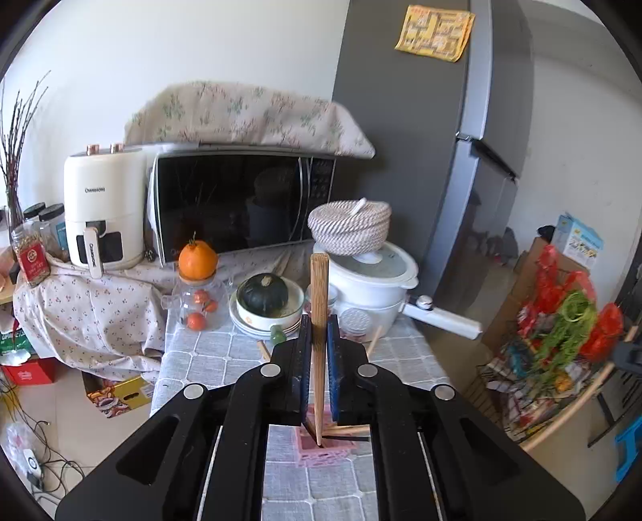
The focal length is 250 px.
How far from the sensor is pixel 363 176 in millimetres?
799

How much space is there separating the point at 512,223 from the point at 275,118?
2.736 meters

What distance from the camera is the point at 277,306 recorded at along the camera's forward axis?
0.506 m

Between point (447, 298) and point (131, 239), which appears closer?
point (131, 239)

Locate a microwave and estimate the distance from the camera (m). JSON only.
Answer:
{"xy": [241, 209], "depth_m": 0.551}

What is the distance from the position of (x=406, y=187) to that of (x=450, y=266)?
0.264 meters

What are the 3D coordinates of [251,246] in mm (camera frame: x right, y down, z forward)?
(-179, -40, 620)

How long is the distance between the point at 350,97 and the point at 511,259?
92.53 inches

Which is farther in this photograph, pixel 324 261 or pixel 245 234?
pixel 245 234

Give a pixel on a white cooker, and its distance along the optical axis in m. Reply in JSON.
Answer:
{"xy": [373, 281], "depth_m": 0.458}

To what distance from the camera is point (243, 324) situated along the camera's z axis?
0.494 m

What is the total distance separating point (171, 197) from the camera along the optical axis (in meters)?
0.434

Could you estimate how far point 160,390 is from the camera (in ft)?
1.120

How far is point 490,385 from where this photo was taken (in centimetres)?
53.9

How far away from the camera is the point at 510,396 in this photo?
0.440 meters

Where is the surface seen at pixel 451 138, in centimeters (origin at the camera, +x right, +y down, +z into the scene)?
(34.3, -32.4, 52.4)

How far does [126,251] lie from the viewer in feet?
1.535

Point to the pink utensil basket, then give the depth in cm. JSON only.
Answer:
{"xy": [321, 451], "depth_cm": 24.2}

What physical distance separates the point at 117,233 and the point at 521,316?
1039 mm

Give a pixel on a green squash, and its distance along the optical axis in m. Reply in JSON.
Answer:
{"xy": [263, 297], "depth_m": 0.502}

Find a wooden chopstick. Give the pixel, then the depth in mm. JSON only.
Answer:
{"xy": [319, 297], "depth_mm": 112}

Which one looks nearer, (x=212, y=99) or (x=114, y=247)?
(x=212, y=99)
